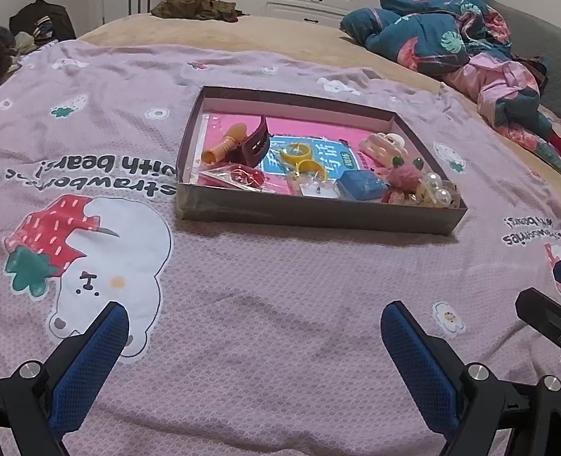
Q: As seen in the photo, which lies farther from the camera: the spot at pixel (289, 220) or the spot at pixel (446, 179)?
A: the spot at pixel (446, 179)
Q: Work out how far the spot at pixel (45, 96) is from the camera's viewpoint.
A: 36.7 cm
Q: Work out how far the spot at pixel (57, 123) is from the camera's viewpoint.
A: 31.9 cm
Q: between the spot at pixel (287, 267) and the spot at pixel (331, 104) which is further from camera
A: the spot at pixel (331, 104)
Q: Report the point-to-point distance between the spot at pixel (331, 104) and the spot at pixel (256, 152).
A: 17.4 cm
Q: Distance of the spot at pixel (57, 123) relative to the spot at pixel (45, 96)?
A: 12.5 cm
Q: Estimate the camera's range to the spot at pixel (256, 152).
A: 33.2 cm
